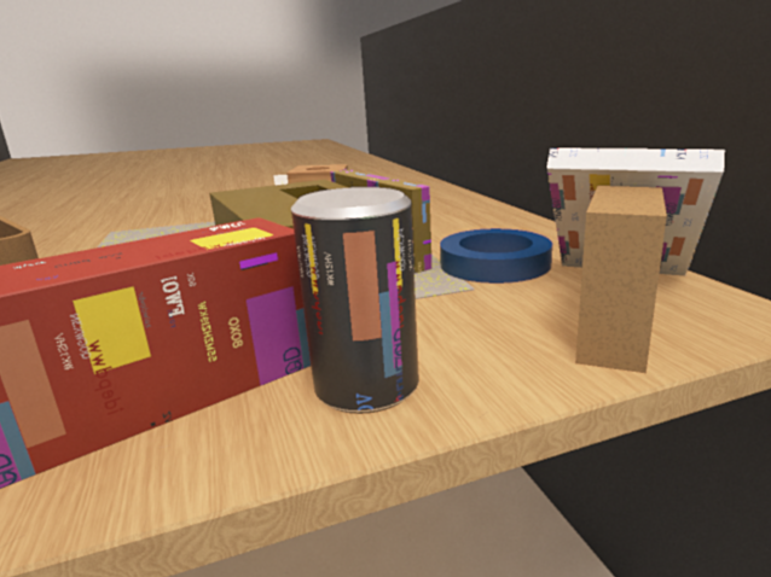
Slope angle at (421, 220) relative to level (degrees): 90
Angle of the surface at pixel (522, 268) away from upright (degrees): 0
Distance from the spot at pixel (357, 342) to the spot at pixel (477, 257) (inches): 9.3
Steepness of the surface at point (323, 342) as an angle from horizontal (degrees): 90
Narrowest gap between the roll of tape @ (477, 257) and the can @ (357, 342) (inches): 6.7
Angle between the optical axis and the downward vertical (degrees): 69
